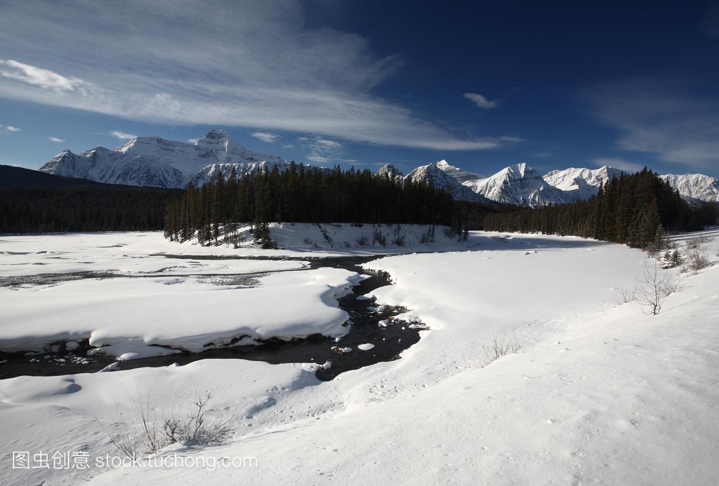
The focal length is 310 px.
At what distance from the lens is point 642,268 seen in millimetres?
27797

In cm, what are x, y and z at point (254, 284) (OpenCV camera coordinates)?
(-851, 333, 2550)

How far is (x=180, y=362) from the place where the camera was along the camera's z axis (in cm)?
1125

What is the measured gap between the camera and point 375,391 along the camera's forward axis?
8.69 meters

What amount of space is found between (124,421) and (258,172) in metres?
70.2

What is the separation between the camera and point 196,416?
7.22 metres

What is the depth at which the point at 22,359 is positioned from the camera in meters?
11.5

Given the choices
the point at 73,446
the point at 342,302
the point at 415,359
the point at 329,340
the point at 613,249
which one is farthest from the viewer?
the point at 613,249

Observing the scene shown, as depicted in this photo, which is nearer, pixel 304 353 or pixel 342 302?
pixel 304 353

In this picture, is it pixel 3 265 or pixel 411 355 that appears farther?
pixel 3 265

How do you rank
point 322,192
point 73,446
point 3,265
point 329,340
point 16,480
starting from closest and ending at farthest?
point 16,480
point 73,446
point 329,340
point 3,265
point 322,192

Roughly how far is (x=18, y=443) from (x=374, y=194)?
236 ft

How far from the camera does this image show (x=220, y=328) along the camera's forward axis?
1330cm

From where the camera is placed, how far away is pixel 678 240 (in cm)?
5062

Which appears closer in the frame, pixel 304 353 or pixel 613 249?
pixel 304 353

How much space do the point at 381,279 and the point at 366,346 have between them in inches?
668

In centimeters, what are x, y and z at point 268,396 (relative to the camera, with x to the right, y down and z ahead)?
(-241, 407, 830)

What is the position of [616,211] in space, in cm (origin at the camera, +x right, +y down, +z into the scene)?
(5169, -633, 6316)

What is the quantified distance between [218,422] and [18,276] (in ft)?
114

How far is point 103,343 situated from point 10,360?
273 cm

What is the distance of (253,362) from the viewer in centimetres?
1059

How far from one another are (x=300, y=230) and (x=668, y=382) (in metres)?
60.3

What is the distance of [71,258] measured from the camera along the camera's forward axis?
1633 inches
